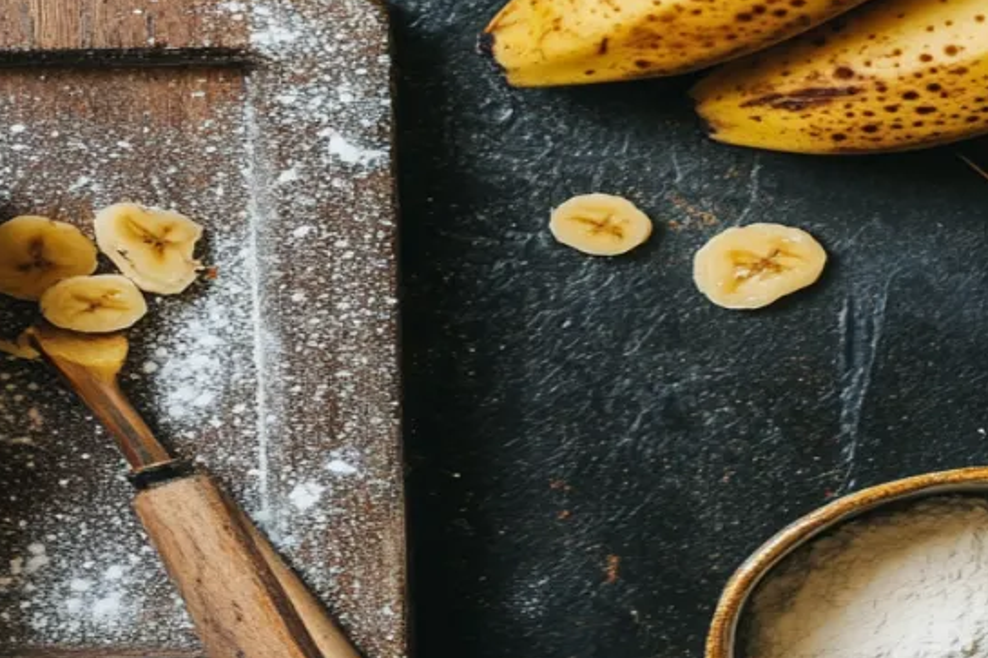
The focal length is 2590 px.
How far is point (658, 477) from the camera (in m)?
0.57
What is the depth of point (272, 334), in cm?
55.5
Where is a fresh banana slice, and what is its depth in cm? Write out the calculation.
Pixel: (756, 263)
Opposite edges: (697, 278), (822, 251)
Size in the image = √((822 − 697)² + (278 − 251)²) = 128 px
True size ≈ 2.8 cm
Distance from the camera = focal length × true size / size in the image = 2590 × 2.8 / 128 = 56.7 cm
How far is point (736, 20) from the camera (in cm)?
51.5
